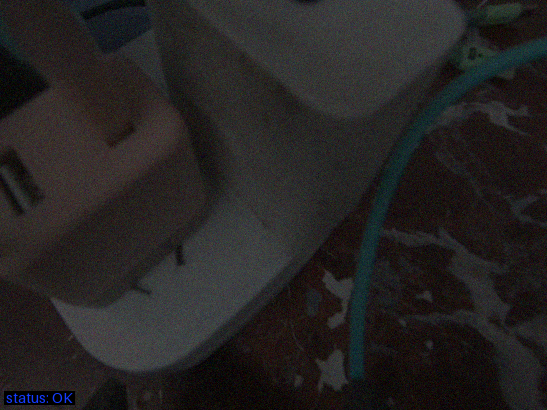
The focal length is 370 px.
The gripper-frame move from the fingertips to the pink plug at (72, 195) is 0.03 metres to the left, 0.06 metres up and 0.01 metres back.
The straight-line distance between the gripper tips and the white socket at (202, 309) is 0.02 metres.
